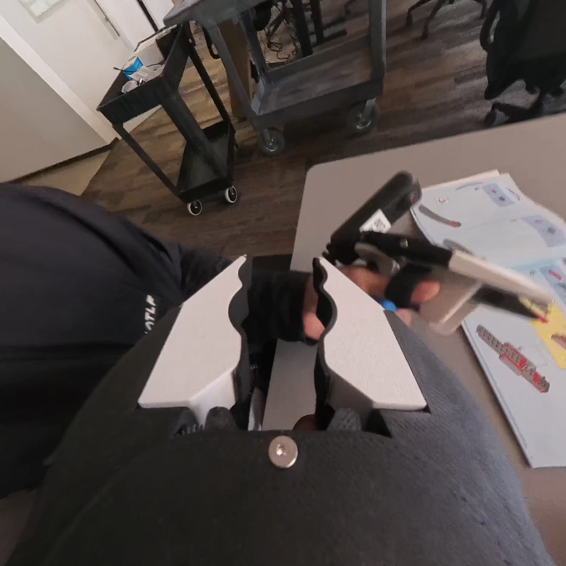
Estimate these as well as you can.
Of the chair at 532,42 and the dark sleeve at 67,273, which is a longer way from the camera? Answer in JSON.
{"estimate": "chair"}
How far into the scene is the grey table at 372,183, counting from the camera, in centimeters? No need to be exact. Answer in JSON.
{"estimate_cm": 46}
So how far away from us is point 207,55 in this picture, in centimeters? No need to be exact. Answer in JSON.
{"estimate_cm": 398}
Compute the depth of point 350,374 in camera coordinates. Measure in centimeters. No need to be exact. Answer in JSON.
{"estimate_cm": 7}
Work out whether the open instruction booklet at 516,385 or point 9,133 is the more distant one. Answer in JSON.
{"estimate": "point 9,133"}
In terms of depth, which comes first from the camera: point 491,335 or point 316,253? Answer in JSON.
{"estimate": "point 491,335"}
